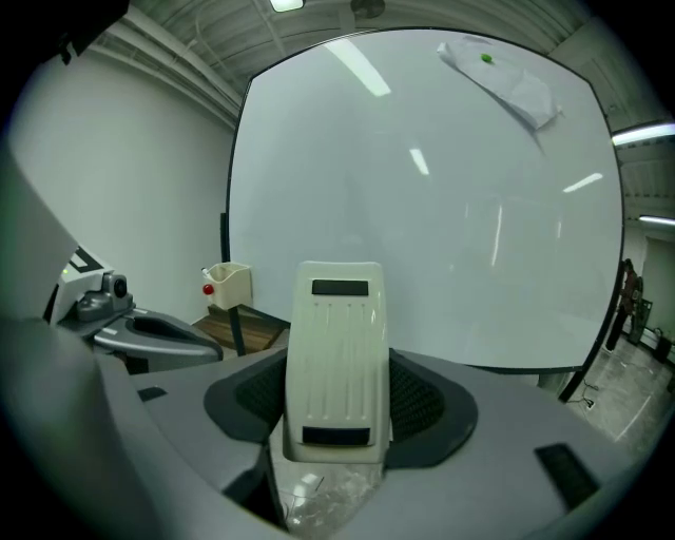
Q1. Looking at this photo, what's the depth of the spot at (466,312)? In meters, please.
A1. The spot at (466,312) sits about 0.259 m away.

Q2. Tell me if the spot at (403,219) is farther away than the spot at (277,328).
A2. No

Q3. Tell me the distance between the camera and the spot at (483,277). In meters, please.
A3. Approximately 0.237 m.

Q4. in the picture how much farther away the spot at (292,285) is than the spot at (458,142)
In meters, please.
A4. 0.199 m more distance.

